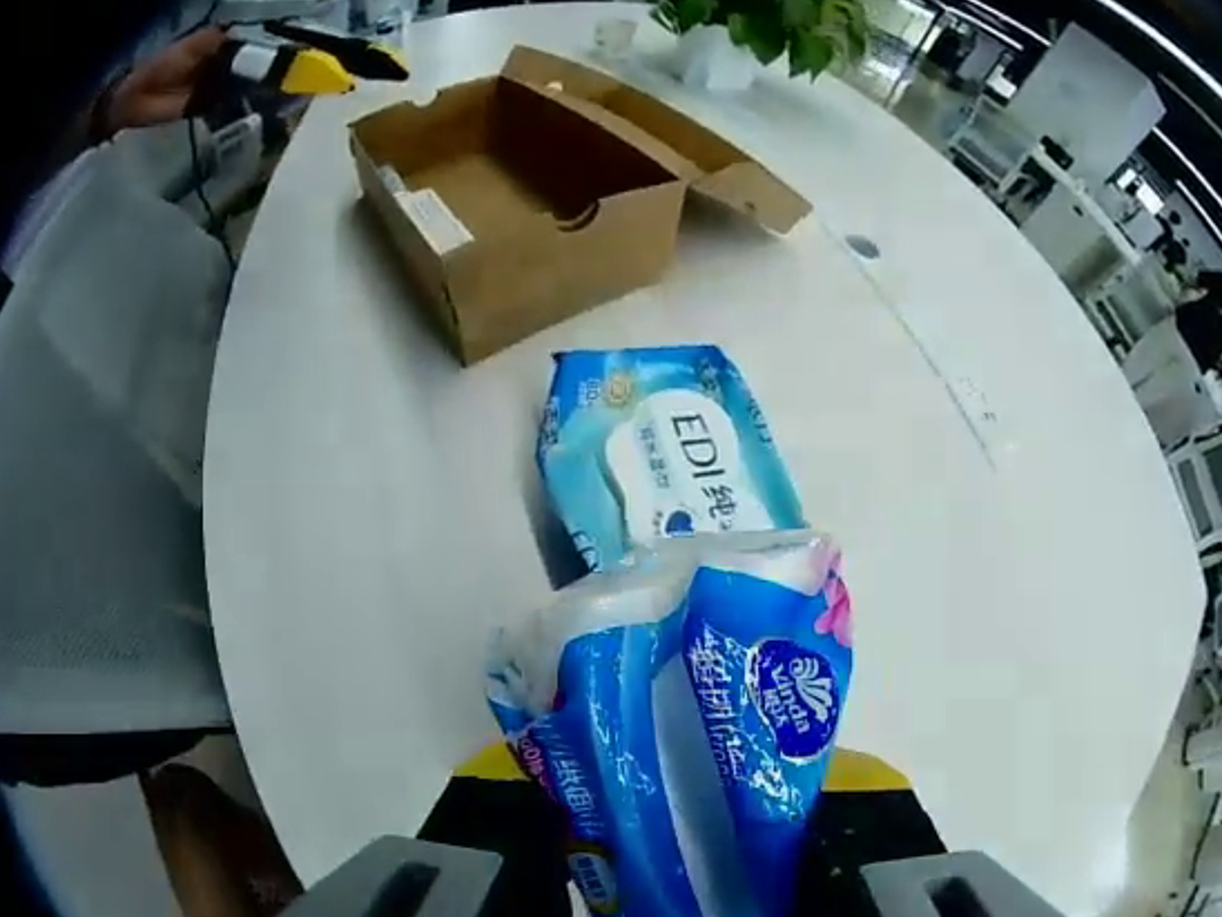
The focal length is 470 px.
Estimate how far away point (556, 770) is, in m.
0.073
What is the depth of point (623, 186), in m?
0.271
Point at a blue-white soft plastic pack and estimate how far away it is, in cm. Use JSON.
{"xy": [656, 449], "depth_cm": 22.2}
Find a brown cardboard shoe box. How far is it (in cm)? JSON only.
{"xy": [522, 192], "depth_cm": 32.0}
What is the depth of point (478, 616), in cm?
21.3
